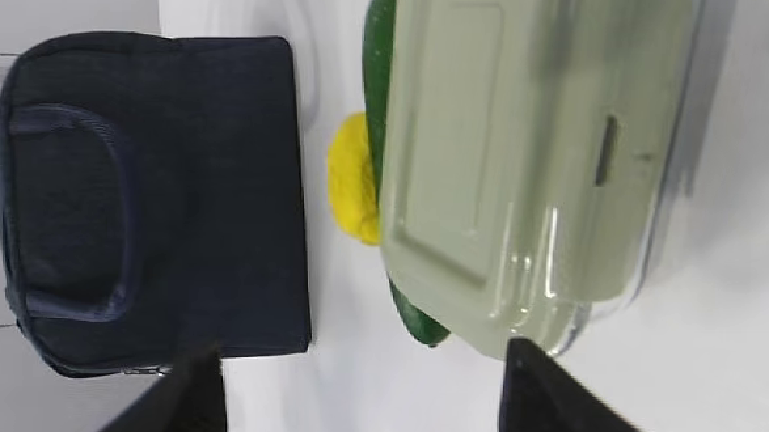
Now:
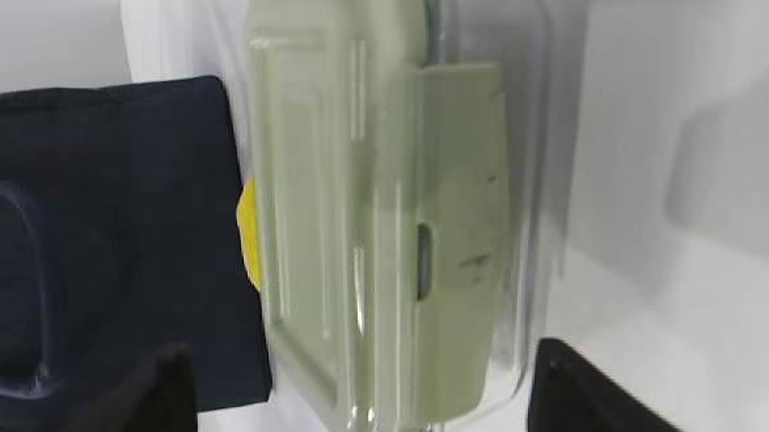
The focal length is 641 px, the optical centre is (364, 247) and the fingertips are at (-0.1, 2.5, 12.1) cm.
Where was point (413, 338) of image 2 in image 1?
[586, 220]
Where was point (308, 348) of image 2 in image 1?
[441, 251]
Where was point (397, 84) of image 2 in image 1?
out of view
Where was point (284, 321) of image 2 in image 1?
[410, 230]
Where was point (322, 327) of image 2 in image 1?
[467, 227]
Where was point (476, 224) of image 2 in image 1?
[650, 124]
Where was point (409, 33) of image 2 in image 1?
out of view
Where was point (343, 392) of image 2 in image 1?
[494, 278]
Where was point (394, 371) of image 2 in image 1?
[562, 249]
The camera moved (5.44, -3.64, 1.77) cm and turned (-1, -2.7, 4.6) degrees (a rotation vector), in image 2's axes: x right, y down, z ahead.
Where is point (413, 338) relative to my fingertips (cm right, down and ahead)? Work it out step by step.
Match in image 1: (586, 220)
Lens distortion: small
With the camera's turn undone = (586, 220) rotated by (1, 2.7, -4.6) degrees = (617, 189)
Disparity in x = 617 - 413 = 204 px
Pixels from centre = 617 - 364 = 253 px
Depth = (focal length × move right - pixels from centre × move ahead) / disparity = (641 × 5.44 - 253 × 1.77) / 204 = (3487.04 - 447.81) / 204 = 3039.23 / 204 = 14.9 cm
Right of the camera = (x - centre x) × depth / focal length = (413 - 364) × 14.9 / 641 = 1.1 cm
Down from the camera = (y - centre y) × depth / focal length = (338 - 247) × 14.9 / 641 = 2.1 cm
From the fingertips = (right, down, depth) - fingertips = (1.1, 2.1, 14.9) - (-0.1, 2.5, 12.1) = (1.2, -0.4, 2.8) cm
Would closing now pinch that exact spot? no
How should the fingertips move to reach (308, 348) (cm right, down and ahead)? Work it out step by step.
Match in image 1: (441, 251)
Lens distortion: small
With the camera's turn undone = (441, 251) rotated by (1, 2.7, -4.6) degrees = (471, 232)
Disparity in x = 471 - 308 = 163 px
Pixels from centre = 471 - 364 = 107 px
Depth = (focal length × move right - pixels from centre × move ahead) / disparity = (641 × 5.44 - 107 × 1.77) / 163 = (3487.04 - 189.39) / 163 = 3297.65 / 163 = 20.2 cm
Right of the camera = (x - centre x) × depth / focal length = (308 - 364) × 20.2 / 641 = -1.8 cm
Down from the camera = (y - centre y) × depth / focal length = (348 - 247) × 20.2 / 641 = 3.2 cm
From the fingertips = (right, down, depth) - fingertips = (-1.8, 3.2, 20.2) - (-0.1, 2.5, 12.1) = (-1.7, 0.7, 8.1) cm
Would closing now pinch that exact spot? no
